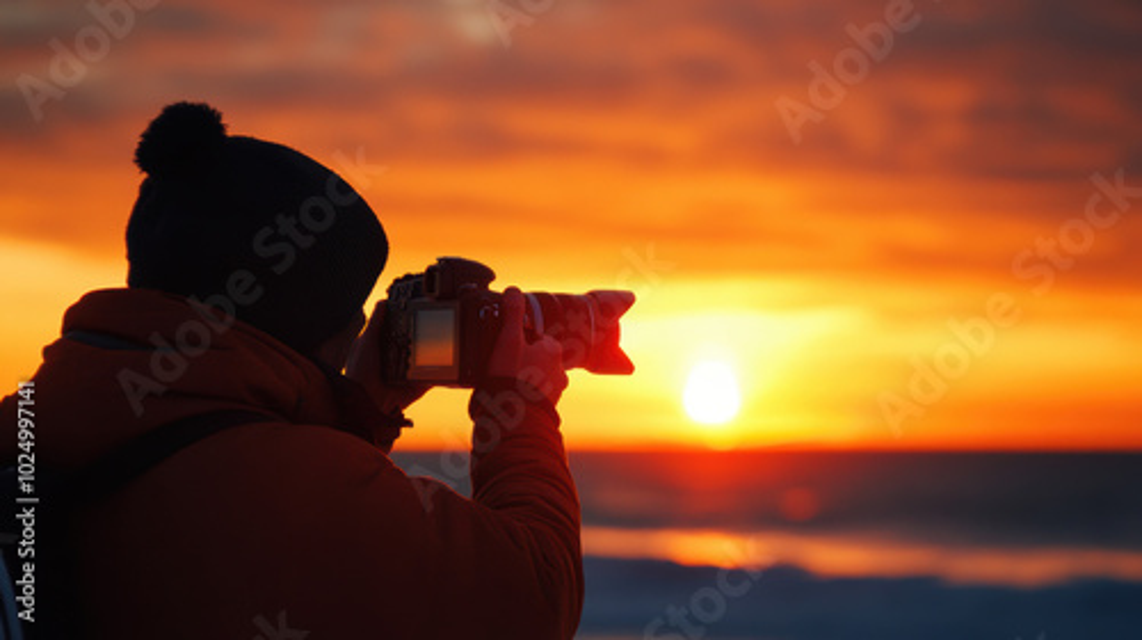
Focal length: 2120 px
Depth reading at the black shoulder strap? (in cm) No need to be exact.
~200 cm
